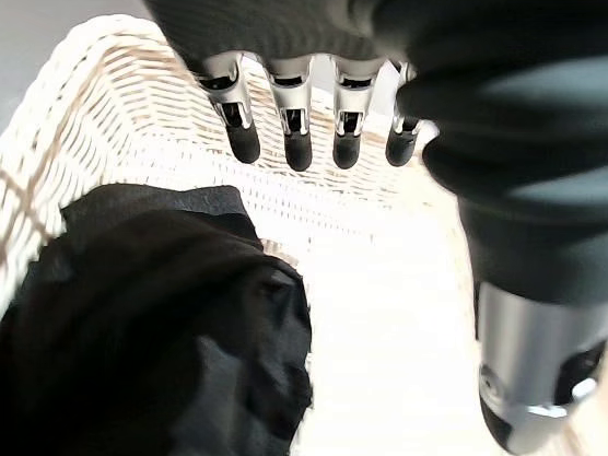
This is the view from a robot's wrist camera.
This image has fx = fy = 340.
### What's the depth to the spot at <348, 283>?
~27.1 centimeters

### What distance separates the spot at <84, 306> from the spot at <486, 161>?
~17.8 centimeters

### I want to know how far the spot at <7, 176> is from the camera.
~18.0 centimeters

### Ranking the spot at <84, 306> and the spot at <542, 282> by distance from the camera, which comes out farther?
The spot at <84, 306>

